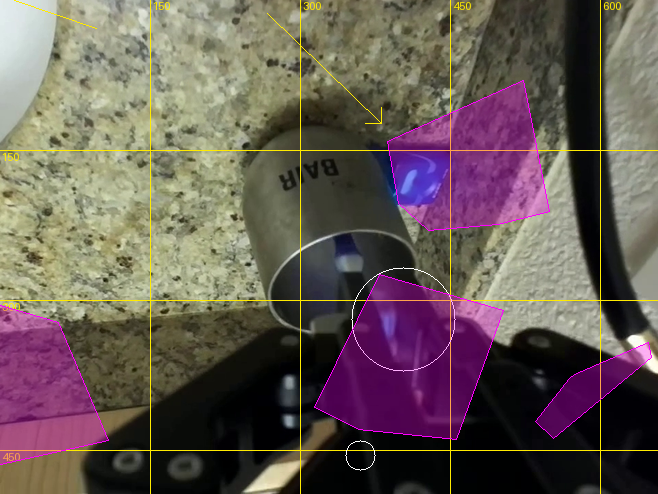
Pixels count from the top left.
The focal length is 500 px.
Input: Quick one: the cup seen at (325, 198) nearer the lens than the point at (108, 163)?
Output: yes
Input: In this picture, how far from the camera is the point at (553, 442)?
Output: 83 mm, roughly.
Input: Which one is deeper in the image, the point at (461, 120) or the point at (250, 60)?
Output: the point at (461, 120)
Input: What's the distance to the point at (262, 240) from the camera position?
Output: About 258 mm from the camera.
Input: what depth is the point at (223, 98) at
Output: Somewhere near 284 mm.
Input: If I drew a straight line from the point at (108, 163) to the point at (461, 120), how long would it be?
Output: About 219 mm apart.
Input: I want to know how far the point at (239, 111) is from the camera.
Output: I'd estimate 292 mm.
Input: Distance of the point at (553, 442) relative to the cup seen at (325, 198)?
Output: About 171 mm.
